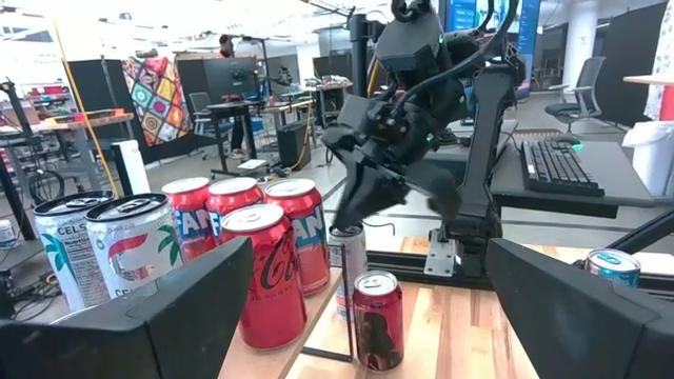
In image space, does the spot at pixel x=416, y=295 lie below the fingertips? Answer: yes
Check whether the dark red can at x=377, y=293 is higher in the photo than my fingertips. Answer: no
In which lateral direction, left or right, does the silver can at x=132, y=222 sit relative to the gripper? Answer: left
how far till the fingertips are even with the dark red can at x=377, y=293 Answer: approx. 25.6cm
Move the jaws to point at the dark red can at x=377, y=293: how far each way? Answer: 3.5cm to the right and 20.4cm down
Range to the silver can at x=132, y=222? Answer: approx. 23.1cm
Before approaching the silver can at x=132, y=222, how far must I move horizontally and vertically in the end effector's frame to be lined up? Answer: 15.3cm to the left and 4.3cm down
